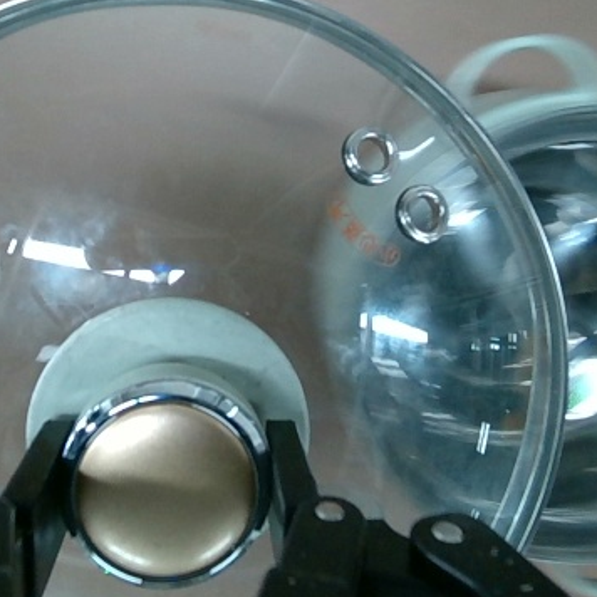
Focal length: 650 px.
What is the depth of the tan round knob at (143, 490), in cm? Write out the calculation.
Real size: about 3.7 cm
Edges: (74, 490), (257, 490)
Apparent size = 257 - 74 = 183 px
Distance from the camera = focal length * real size / apparent size = 650 * 3.7 / 183 = 13.1 cm
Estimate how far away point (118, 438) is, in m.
0.132
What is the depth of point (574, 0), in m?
0.413
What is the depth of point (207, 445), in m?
0.132
